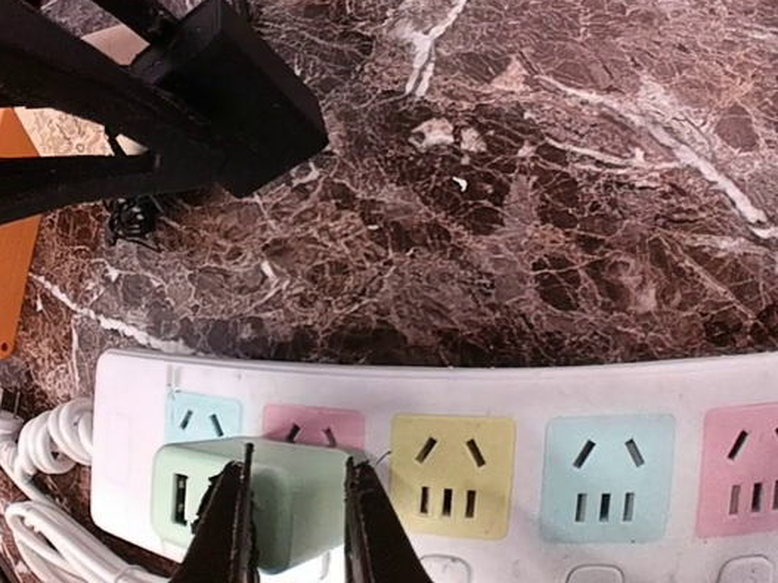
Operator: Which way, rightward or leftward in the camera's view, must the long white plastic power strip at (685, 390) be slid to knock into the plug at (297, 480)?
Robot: leftward
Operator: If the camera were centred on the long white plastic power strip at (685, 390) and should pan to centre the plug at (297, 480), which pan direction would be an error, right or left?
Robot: right
